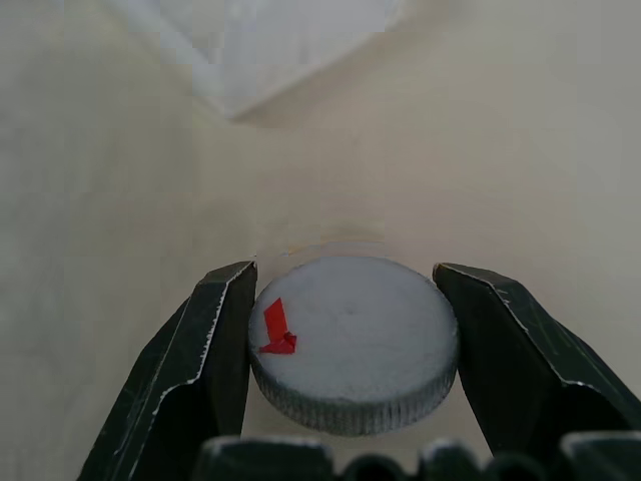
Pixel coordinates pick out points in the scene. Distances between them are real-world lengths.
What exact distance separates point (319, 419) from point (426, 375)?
0.021 m

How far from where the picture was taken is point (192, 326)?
0.219 feet

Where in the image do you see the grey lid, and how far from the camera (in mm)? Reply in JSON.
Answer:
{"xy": [353, 342], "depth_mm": 79}

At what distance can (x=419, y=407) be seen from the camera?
7.2 cm

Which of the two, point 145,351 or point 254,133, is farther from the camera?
point 254,133

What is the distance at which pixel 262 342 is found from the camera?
0.080m

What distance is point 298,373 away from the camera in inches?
2.92

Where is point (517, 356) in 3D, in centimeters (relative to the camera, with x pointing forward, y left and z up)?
(6.5, -3.4, -1.9)

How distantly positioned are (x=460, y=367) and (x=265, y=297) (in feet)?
0.151

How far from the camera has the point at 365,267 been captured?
0.313 ft

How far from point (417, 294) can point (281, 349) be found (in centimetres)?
3.3

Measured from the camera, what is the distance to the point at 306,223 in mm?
129

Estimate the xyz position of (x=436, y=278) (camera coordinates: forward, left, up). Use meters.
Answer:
(0.100, -0.031, -0.009)

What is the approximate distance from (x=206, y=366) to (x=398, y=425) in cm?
3.6

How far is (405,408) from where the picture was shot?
71 millimetres

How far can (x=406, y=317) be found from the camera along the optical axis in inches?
3.29

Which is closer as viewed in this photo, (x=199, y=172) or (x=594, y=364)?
(x=594, y=364)

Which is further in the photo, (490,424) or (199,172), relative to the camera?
(199,172)
